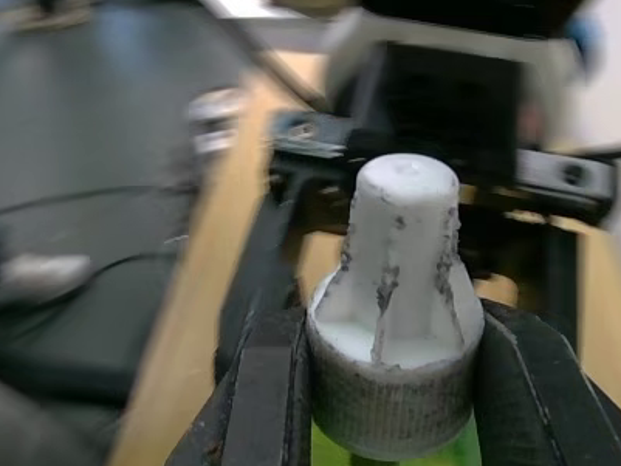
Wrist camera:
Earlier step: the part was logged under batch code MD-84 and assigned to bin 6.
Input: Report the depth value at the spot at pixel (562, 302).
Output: 12.3 centimetres
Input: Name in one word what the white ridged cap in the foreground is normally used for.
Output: Sealing
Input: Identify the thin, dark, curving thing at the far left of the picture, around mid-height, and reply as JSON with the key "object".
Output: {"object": "cable"}
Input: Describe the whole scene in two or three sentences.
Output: A white plastic cap with a ridged base and dark smudges is in the foreground, between dark gripper fingers. Behind it are blurry black and metallic equipment and a light wood-coloured surface. A dark grey area with thin dark lines and a blurry whitish object is on the left.
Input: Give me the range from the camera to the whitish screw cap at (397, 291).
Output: 8.1 centimetres
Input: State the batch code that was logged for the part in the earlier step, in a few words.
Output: Batch code MD-84
